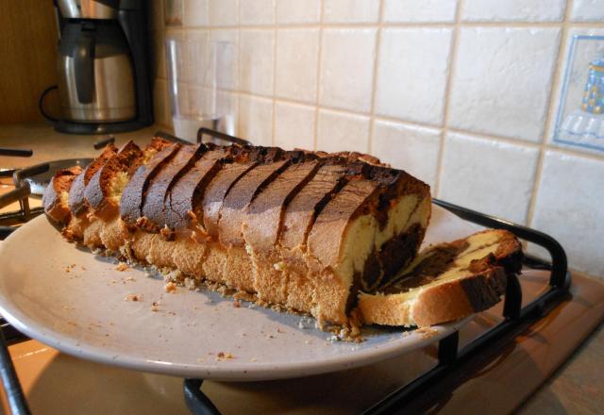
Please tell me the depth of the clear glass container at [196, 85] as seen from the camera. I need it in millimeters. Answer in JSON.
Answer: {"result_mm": 813}
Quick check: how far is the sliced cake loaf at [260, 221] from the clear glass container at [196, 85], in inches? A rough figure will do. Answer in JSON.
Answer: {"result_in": 16}
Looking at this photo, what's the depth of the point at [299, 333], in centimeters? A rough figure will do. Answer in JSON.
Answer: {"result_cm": 41}
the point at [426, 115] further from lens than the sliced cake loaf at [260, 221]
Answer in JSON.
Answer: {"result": true}
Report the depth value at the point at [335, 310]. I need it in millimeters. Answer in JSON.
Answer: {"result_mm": 416}
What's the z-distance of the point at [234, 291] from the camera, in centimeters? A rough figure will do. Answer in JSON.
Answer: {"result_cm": 45}
